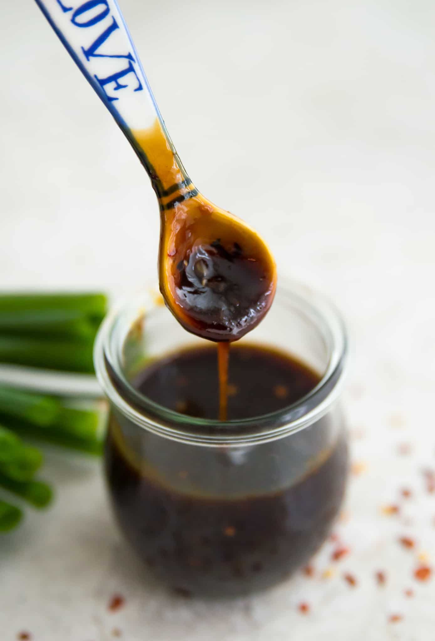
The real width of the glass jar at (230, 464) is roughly 6.6 cm.
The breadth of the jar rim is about 6.6 cm.
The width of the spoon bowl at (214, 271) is 3.0 cm.
